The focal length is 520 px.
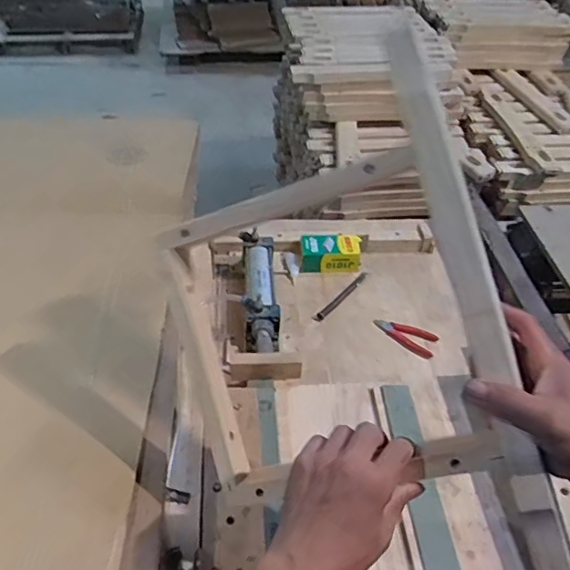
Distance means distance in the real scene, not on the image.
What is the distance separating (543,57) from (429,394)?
147.6 cm

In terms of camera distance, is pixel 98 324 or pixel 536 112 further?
pixel 536 112

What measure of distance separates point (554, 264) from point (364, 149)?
0.835 m

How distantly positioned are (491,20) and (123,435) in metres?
1.744

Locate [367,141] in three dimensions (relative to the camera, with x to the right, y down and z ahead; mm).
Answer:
(258, -446, 1632)

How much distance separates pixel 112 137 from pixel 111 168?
103mm

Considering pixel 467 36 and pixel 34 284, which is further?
pixel 467 36

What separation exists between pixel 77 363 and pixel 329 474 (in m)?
0.427

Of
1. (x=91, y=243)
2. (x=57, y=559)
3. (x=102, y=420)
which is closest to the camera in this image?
(x=57, y=559)

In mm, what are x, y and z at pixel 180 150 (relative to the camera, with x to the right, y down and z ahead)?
(-213, -274, 1062)

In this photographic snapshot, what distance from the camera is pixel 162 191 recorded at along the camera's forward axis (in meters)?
0.987

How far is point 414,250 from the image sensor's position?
1.120 m

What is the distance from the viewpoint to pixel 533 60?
1800mm

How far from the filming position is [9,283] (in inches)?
30.58

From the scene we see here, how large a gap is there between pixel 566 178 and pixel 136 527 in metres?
1.398

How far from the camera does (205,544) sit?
633mm

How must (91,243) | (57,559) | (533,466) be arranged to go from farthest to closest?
(91,243)
(57,559)
(533,466)

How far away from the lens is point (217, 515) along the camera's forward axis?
0.659 m

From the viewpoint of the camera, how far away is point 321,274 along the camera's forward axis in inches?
42.75

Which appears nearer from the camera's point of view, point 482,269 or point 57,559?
point 482,269

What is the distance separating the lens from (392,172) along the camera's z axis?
453 mm

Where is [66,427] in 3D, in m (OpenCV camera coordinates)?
(-0.267, 0.174, 0.639)

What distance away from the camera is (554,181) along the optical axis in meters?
1.444
